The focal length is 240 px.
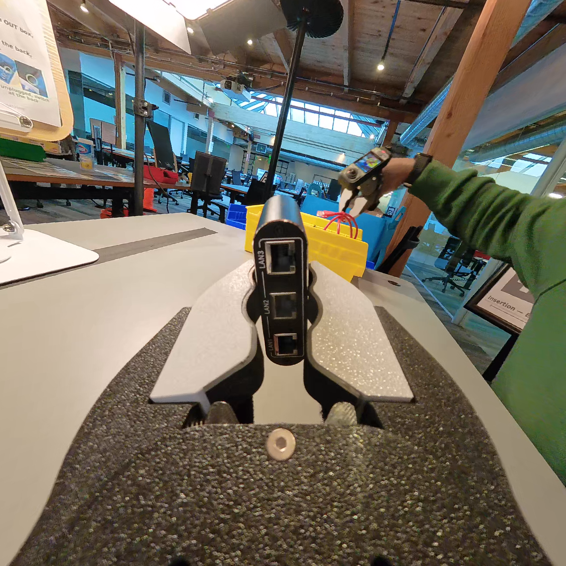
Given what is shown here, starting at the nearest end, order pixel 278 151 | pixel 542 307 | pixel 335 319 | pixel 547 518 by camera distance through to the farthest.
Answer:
pixel 335 319, pixel 547 518, pixel 542 307, pixel 278 151

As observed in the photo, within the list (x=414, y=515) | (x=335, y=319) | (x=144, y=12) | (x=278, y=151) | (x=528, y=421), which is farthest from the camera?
(x=278, y=151)

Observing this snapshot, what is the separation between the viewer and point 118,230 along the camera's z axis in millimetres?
496

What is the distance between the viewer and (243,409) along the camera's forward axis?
192 millimetres

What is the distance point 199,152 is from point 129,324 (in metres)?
1.98

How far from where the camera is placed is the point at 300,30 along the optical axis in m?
1.31

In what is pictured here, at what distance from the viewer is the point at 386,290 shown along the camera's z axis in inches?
22.52

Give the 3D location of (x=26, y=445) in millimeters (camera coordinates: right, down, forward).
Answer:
(-149, 95, 138)

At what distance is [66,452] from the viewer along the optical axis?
0.14 m

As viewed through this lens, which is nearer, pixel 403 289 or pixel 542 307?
pixel 542 307

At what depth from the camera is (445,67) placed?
386.9 centimetres

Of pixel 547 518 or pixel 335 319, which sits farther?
pixel 547 518

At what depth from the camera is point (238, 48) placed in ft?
16.20

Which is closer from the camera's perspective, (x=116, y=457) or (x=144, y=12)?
(x=116, y=457)

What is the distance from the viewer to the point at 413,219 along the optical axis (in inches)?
64.79

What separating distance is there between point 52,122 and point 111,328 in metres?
0.34

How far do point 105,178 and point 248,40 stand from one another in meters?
1.63

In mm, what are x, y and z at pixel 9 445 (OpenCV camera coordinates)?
(-156, 93, 136)

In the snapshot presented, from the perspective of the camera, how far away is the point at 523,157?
11.299 ft

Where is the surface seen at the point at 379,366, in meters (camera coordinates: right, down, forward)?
(0.029, 0.025, 0.071)

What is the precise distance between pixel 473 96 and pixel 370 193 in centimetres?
151.4

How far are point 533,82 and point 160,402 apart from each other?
489.7 centimetres

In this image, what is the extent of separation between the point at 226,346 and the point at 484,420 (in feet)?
1.04
